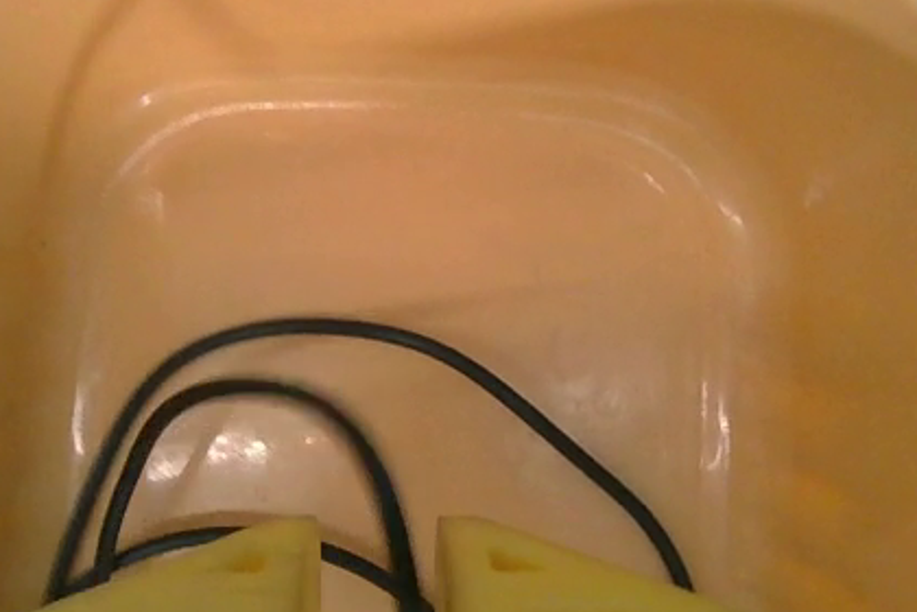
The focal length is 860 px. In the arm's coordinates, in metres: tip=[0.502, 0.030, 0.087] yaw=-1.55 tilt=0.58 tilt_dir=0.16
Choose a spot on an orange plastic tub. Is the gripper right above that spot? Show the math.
Orange plastic tub: pixel (647, 132)
Spot straight below the gripper: (409, 465)
Offset right in the image ≈ 0.045 m
Offset up in the image ≈ 0.062 m
Image right, in the arm's axes = (cos(yaw), sin(yaw)) = (cos(-1.55), sin(-1.55)) = (0.021, -1.000)
Image up, in the arm's axes = (-sin(yaw), cos(yaw)) = (1.000, 0.021)
Move = offset right × image right + offset up × image up = 0.045 × (0.021, -1.000) + 0.062 × (1.000, 0.021) = (0.063, -0.044) m
Goal = tip + move = (0.502, 0.030) + (0.063, -0.044) = (0.565, -0.014) m
Distance to move = √(0.063² + (-0.044)²) = 0.077 m
Lined up (within 0.02 m)? 0.077 ≥ 0.02, so no
